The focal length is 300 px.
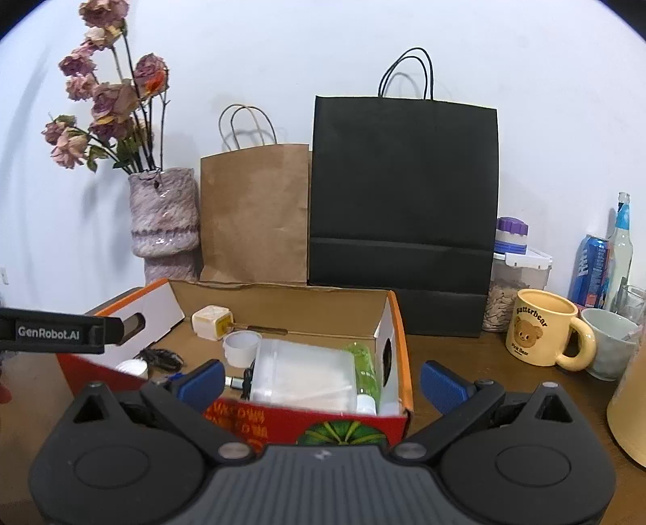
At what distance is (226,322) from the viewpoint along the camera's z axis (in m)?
0.39

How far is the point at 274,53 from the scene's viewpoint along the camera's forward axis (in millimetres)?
410

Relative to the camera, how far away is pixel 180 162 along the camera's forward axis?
50.8 cm

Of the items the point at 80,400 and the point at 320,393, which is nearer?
the point at 80,400

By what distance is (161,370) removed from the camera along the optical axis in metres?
0.30

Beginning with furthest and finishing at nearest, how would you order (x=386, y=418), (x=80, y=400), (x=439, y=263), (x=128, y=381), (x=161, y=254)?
(x=161, y=254), (x=439, y=263), (x=128, y=381), (x=386, y=418), (x=80, y=400)

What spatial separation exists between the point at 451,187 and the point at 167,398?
379mm

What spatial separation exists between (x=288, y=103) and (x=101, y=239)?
570mm

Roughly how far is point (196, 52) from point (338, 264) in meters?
0.53

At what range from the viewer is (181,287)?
410 millimetres

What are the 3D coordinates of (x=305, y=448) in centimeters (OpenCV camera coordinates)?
(-0.4, 3.3, 5.7)

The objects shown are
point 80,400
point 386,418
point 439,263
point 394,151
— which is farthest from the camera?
point 439,263

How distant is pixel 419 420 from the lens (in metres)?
0.25

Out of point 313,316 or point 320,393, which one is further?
point 313,316

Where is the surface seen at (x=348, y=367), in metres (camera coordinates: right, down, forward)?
(0.020, 0.063, 0.242)

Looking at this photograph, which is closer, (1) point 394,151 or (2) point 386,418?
(2) point 386,418

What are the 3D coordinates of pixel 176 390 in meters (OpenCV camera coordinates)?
(-0.051, 0.034, 0.091)

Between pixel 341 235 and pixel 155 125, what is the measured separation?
0.47 metres

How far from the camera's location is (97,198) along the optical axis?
1.878 ft

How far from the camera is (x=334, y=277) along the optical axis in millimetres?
408

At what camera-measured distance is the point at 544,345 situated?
299mm

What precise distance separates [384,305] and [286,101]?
38.1cm

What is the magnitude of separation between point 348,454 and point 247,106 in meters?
0.53
